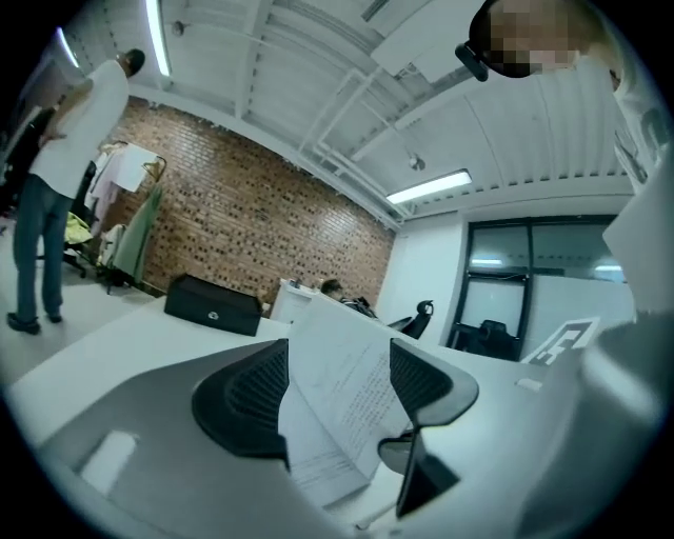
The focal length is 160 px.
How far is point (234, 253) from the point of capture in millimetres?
1741

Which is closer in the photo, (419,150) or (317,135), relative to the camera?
(419,150)

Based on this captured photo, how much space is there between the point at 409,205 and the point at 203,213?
10.499 feet

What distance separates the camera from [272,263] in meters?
1.978

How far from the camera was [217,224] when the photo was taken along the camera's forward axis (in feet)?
5.297

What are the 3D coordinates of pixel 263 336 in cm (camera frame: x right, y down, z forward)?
(-20.3, 19.1, 38.4)

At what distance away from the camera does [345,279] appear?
254.7 cm

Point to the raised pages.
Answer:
(342, 405)

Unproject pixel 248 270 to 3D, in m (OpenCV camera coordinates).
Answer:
(-1.143, 0.054, 1.832)

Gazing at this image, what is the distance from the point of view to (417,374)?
64 millimetres

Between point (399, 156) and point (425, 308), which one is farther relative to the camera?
point (399, 156)

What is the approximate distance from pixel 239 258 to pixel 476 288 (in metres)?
3.208

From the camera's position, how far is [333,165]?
2275mm

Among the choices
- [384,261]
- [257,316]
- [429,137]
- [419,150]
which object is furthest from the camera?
[384,261]

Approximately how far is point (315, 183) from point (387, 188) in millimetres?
1215

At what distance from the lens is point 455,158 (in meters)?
1.442

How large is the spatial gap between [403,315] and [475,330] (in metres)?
1.050

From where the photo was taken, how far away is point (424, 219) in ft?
8.551
